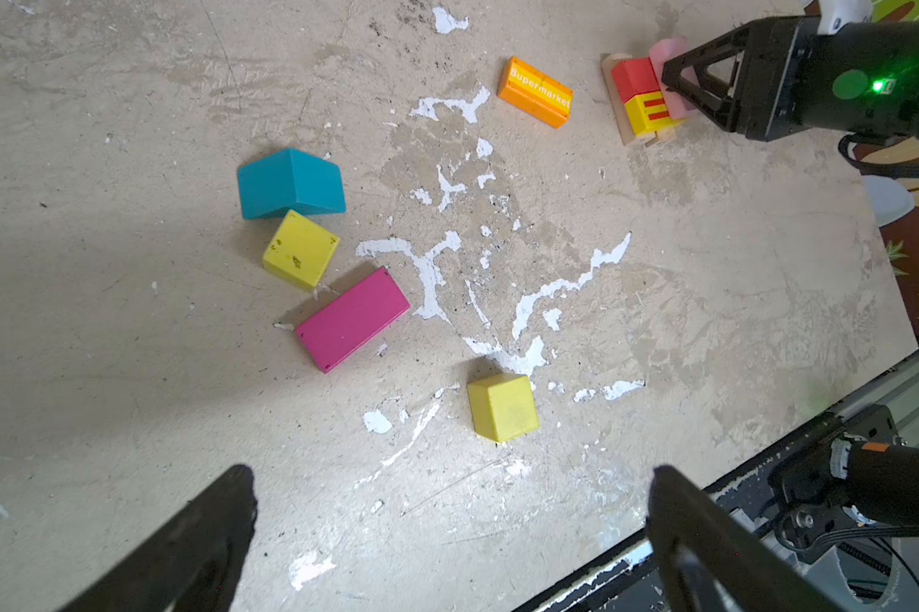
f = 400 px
To approach the teal roof block seen at [290, 184] from its side facing toward the gripper, should you come in from the right or left, in the camera's view?
Right
Drag the yellow-green cube seen at [299, 248] horizontally toward the nearest side edge of the frame. Which of its sides is at the front, left or right?
Left
Turn the image a quarter turn anticlockwise: which of the magenta block seen at [353, 319] or the teal roof block seen at [290, 184] is then nearer the left-hand edge?
The teal roof block
